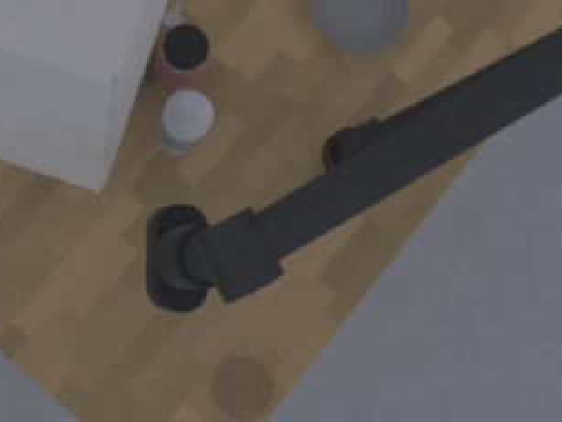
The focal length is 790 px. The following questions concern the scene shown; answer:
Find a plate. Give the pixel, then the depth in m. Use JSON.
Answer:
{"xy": [359, 4], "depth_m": 1.202}

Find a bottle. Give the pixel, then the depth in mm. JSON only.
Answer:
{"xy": [184, 122], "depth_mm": 960}

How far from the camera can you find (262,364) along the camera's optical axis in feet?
3.69

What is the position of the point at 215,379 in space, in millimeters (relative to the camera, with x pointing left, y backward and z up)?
(92, -1107, -232)

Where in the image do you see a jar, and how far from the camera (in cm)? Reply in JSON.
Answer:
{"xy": [182, 57], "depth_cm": 101.0}

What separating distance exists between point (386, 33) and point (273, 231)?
623 millimetres

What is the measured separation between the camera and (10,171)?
1.06m

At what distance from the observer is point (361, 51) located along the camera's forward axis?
118.2 cm

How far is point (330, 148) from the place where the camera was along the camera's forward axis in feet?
3.74

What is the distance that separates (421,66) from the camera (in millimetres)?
1221

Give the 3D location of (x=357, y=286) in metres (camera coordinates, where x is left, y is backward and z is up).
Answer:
(-0.108, -1.169, -0.108)

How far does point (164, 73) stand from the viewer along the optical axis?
3.488ft

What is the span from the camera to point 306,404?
187.9 cm

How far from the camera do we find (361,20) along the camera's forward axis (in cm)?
120.0
